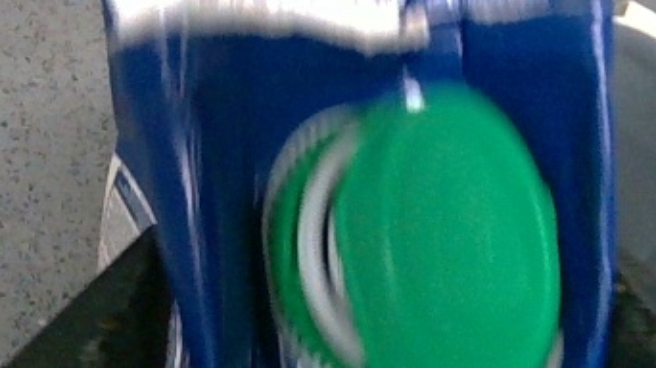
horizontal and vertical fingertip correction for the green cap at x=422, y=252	Right: 0.1 inches, up: 0.8 inches
